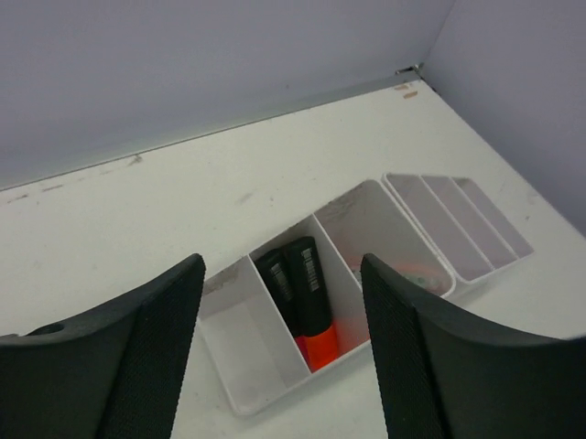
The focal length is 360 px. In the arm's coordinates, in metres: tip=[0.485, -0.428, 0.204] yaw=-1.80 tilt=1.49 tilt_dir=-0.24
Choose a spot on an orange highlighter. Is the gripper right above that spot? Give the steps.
Orange highlighter: pixel (312, 304)
Where the gripper would land: (256, 385)
Offset right in the picture: about 0.035 m
Offset up in the picture: about 0.042 m
Picture right, in the arm's axes = (cos(yaw), sin(yaw)) = (cos(-1.80), sin(-1.80)) = (-0.227, -0.974)
Picture up, in the arm's axes = (-sin(yaw), cos(yaw)) = (0.974, -0.227)
Move = offset right * picture right + offset up * picture up = 0.035 * (-0.227, -0.974) + 0.042 * (0.974, -0.227) = (0.033, -0.044) m
Target = tip + move = (0.485, -0.428) + (0.033, -0.044) = (0.518, -0.472) m
Distance to move = sqrt(0.033^2 + (-0.044)^2) = 0.055 m
Lined up (within 0.02 m)? 0.055 >= 0.02, so no
